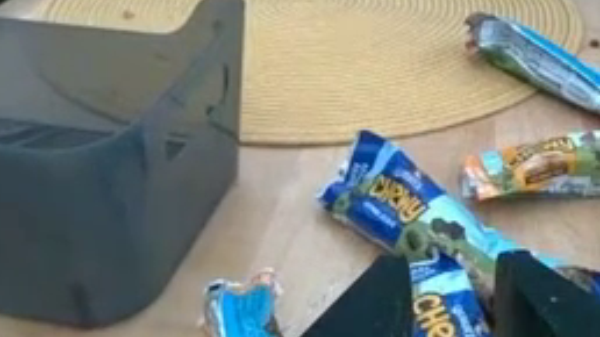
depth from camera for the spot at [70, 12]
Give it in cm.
52.0 cm
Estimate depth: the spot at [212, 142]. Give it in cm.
31.4 cm
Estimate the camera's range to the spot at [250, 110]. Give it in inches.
15.8 in
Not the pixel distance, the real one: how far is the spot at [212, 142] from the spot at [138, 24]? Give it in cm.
21.5 cm
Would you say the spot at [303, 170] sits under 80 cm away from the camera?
yes
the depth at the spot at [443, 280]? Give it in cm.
25.4 cm
